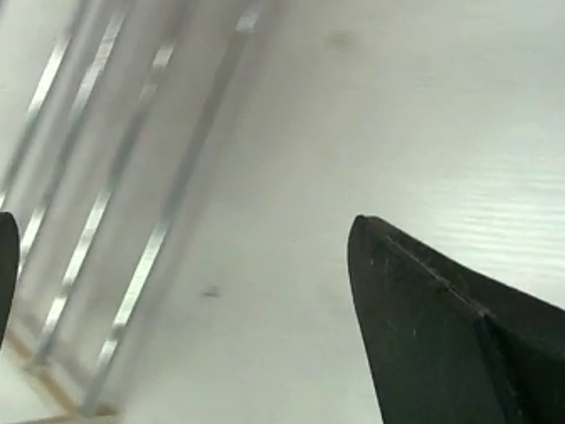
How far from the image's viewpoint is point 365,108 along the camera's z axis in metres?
0.369

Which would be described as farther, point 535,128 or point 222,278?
point 222,278

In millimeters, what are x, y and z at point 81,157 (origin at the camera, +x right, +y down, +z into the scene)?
(-153, -41, 489)

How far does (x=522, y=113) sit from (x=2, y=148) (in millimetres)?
420

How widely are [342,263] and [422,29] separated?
5.17 inches

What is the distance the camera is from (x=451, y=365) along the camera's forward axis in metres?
0.096

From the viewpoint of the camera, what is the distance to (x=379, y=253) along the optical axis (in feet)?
0.422

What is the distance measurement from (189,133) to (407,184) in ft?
0.505

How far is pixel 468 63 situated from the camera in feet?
1.119

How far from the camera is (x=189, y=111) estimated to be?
0.436 m

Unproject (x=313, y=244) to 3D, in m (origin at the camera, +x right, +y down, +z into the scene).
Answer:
(0.016, 0.017, 0.380)

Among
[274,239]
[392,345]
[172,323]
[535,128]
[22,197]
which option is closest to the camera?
[392,345]

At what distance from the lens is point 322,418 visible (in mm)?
368

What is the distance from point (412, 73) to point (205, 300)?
183mm

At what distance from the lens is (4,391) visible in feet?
1.693

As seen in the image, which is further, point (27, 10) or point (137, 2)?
point (27, 10)

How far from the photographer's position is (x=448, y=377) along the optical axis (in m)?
0.098

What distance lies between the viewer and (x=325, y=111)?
38.3 cm

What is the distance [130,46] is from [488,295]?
41.7 cm

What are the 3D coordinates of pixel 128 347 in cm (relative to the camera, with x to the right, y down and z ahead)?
(-10.4, 9.1, 44.8)

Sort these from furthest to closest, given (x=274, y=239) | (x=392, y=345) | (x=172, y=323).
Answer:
(x=172, y=323), (x=274, y=239), (x=392, y=345)

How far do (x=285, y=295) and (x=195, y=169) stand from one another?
103 millimetres
